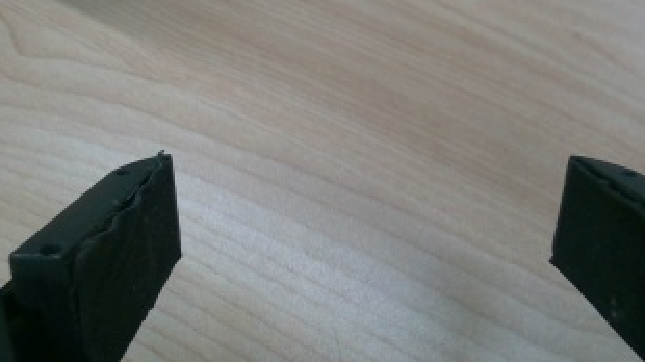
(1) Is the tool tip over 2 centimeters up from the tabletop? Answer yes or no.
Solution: Yes.
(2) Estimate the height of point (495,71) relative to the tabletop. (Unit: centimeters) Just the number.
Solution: 0.0
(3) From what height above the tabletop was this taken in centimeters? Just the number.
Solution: 13.8
